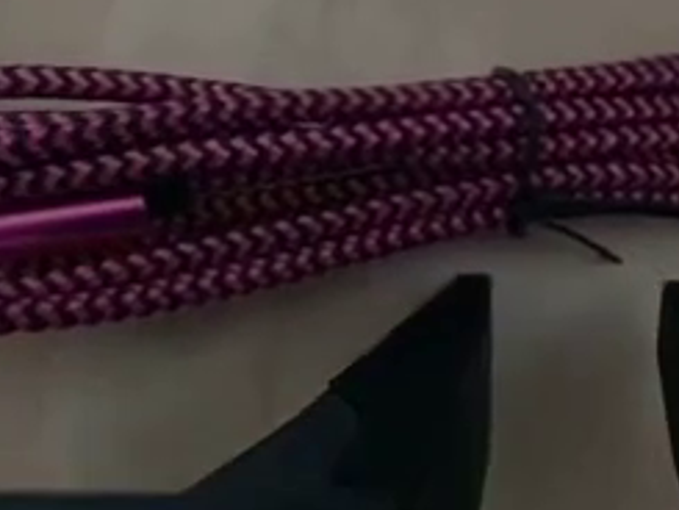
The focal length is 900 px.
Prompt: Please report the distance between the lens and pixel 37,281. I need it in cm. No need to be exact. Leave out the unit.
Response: 11

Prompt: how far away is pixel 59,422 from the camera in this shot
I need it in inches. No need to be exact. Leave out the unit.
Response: 4

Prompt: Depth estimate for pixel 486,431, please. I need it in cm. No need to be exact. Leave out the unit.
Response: 10

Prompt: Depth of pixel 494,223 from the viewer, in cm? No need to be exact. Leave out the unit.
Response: 11

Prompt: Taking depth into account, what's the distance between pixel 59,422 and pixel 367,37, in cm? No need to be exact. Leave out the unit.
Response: 6

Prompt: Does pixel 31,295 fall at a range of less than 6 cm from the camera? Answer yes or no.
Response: no

